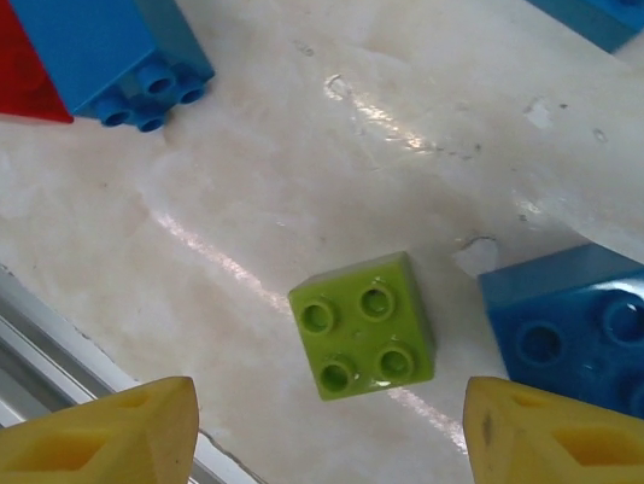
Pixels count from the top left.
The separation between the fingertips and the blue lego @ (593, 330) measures 5.6cm.
